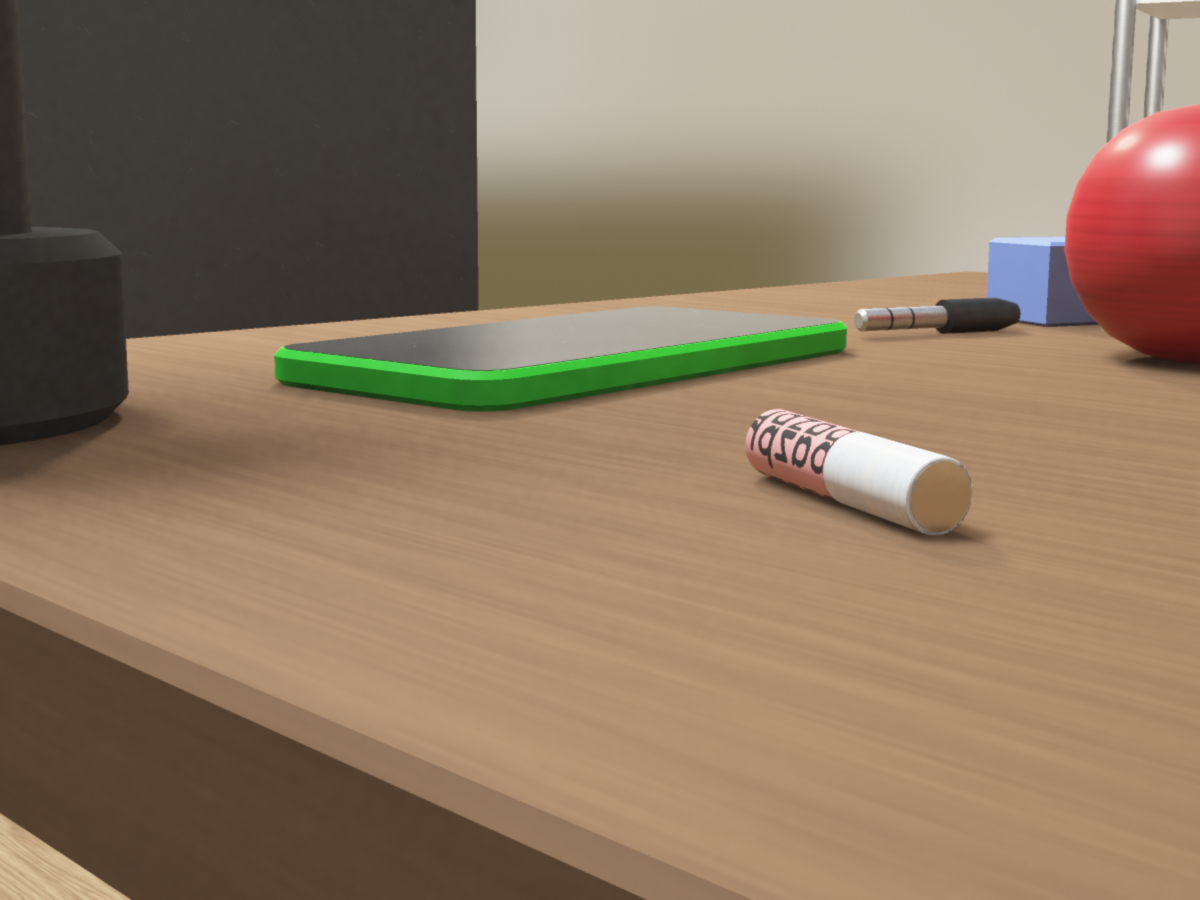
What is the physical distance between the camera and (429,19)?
528.9 cm

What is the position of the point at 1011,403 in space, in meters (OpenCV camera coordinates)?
(0.085, -0.010, 0.318)

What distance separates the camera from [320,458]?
0.254m

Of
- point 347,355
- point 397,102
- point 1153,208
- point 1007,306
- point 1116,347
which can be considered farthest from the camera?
point 397,102

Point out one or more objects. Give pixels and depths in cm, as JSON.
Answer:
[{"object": "phone", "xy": [553, 356], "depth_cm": 32.4}, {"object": "battery", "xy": [862, 471], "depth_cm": 20.9}]

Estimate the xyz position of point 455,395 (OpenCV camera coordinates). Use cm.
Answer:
(-2.8, -1.1, 30.2)

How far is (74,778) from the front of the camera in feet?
0.546

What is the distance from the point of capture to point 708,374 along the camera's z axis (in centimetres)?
35.6

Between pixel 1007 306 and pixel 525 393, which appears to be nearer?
pixel 525 393

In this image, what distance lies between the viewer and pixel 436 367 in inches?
12.09

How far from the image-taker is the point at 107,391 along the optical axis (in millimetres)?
281

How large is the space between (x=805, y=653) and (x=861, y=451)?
64 millimetres

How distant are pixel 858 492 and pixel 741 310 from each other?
1.045 ft

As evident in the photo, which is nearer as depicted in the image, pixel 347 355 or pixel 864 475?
pixel 864 475

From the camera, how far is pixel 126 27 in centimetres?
412.5

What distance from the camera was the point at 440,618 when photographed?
0.538 ft

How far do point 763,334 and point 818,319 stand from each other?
0.040m

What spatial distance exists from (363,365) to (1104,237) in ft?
0.589
